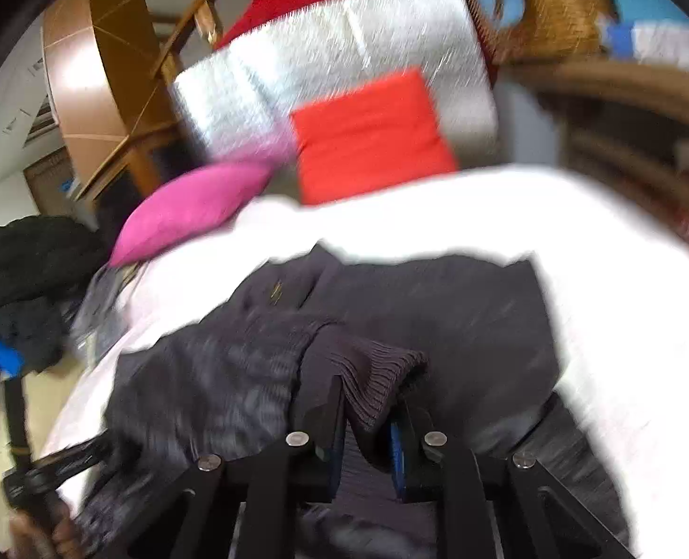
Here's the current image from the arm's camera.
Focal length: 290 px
Estimate how far from the lens pixel <257, 194> is.
(a) 74 centimetres
(b) 136 centimetres
Answer: (a) 74 centimetres
Please compute the straight-line distance between pixel <355, 199> and pixel <257, 194>.
(a) 65 centimetres
(b) 29 centimetres
(c) 6 centimetres
(d) 13 centimetres
Answer: (b) 29 centimetres
What's the depth of pixel <491, 444> in this frame?
(a) 7 centimetres
(b) 12 centimetres
(c) 2 centimetres
(d) 4 centimetres
Answer: (b) 12 centimetres
If I drew a straight line from pixel <477, 336> to pixel <491, 444>, how long would it be?
(a) 5 centimetres
(b) 8 centimetres
Answer: (b) 8 centimetres
Give me the range from the camera to pixel <333, 238>.
(a) 27 centimetres
(b) 86 centimetres
(c) 154 centimetres
(d) 48 centimetres
Answer: (d) 48 centimetres
closer one? pixel <477, 336> / pixel <130, 339>
(a) pixel <477, 336>
(b) pixel <130, 339>
Answer: (a) pixel <477, 336>
I want to know how far pixel <333, 238> is from pixel <130, 339>.
(a) 29 centimetres
(b) 53 centimetres
Answer: (b) 53 centimetres
